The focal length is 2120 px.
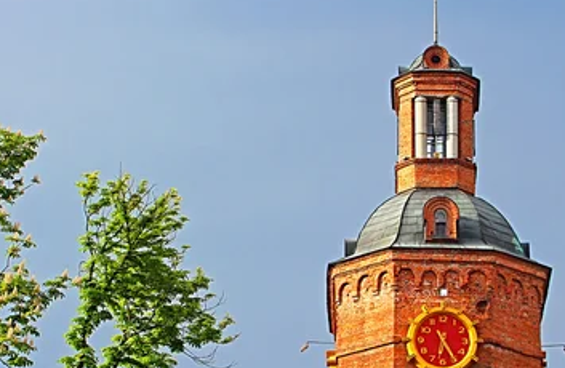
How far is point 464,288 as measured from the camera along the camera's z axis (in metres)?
57.9

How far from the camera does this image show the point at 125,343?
40733 mm

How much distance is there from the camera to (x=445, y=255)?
58.3 metres

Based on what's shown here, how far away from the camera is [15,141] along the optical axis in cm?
4193

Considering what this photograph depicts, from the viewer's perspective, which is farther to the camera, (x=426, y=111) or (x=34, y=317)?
(x=426, y=111)

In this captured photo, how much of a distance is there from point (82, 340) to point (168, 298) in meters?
2.04

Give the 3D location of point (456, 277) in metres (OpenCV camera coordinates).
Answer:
(4.77, 2.56, 58.06)

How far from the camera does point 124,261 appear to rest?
40909 mm

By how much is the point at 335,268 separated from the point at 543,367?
6.45m

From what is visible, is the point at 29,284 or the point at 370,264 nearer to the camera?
the point at 29,284

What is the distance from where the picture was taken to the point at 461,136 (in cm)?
6183

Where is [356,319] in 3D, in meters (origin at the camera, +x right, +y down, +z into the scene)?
(2.05, 3.76, 58.90)

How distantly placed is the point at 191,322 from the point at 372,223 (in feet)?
63.6

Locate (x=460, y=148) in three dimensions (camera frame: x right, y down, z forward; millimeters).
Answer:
(5151, -1044, 61579)

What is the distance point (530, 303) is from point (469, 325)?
8.44 feet

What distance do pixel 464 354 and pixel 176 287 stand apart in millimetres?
17351

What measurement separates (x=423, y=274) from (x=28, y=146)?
1865 centimetres

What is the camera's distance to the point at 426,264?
191ft

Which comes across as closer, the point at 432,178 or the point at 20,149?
the point at 20,149

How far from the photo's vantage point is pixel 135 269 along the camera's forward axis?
40941mm

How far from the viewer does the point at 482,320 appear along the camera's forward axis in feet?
189
